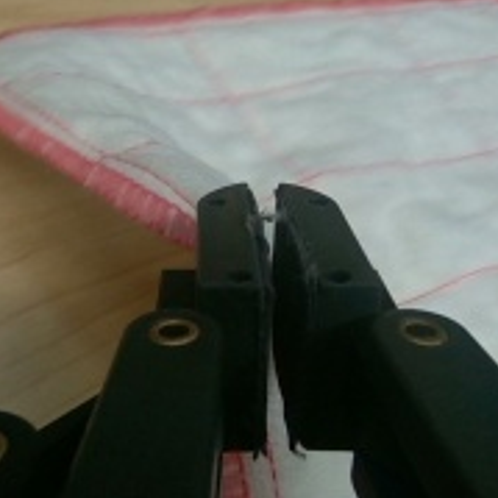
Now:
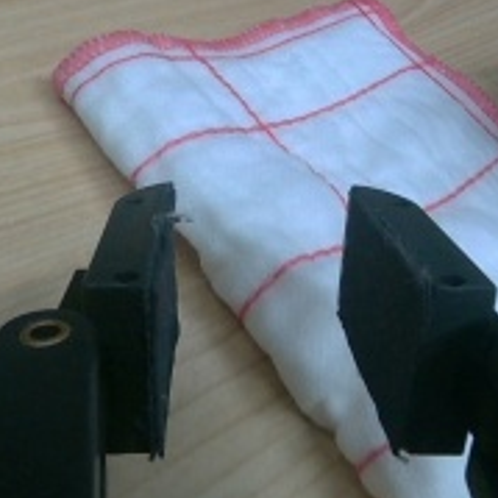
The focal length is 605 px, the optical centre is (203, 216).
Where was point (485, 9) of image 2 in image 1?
out of view
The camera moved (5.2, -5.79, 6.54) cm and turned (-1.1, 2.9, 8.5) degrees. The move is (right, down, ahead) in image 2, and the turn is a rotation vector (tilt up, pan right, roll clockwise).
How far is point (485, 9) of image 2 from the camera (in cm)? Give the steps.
Match in image 1: out of view, so can't triangulate
Depth by eye ~ 27.7 cm
